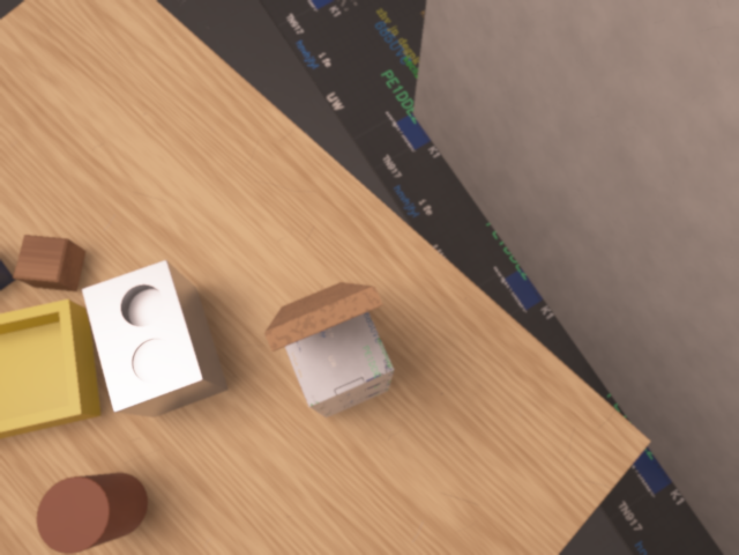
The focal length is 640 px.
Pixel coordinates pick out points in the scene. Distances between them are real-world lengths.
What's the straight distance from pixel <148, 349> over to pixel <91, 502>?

9.2 cm

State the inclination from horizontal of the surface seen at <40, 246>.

0°

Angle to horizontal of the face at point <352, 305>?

16°

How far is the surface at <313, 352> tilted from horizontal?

0°

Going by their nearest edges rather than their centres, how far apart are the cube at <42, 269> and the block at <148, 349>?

3.9 cm

